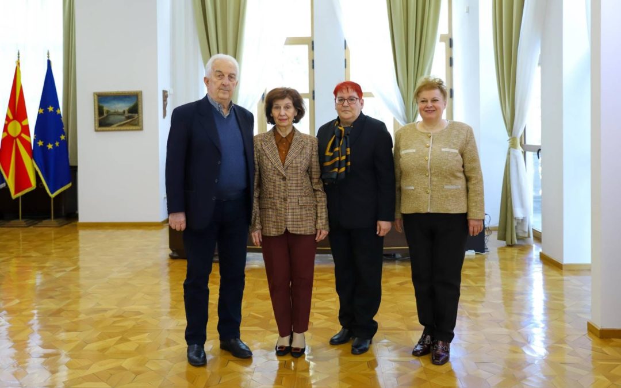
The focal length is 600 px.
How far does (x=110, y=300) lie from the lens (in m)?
5.05

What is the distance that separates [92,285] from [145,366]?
2.41 meters

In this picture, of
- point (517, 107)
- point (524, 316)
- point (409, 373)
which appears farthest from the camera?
point (517, 107)

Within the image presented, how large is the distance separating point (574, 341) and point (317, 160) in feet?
6.60

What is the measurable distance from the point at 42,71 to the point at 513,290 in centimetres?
882

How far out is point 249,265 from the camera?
21.5 feet

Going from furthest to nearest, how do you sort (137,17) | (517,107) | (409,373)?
1. (137,17)
2. (517,107)
3. (409,373)

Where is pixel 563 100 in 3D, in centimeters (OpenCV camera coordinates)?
(249, -92, 591)

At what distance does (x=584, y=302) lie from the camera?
4.77 metres

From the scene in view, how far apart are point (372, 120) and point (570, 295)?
2657 millimetres

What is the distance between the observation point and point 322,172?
3.45m

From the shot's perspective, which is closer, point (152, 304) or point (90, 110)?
point (152, 304)

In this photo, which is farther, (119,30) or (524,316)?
(119,30)

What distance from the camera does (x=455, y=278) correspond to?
3457 millimetres

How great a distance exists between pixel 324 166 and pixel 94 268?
3.97 metres

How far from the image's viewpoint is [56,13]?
34.3ft

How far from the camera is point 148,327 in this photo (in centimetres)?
425

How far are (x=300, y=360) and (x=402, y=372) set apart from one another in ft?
1.99

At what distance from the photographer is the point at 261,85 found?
385 inches

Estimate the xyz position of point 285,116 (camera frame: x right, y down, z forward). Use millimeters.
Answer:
(-140, -435, 3367)

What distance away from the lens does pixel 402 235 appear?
6.47 m

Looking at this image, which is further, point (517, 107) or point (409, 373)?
point (517, 107)

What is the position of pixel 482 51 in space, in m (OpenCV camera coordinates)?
(2.44, -2.02, 8.50)
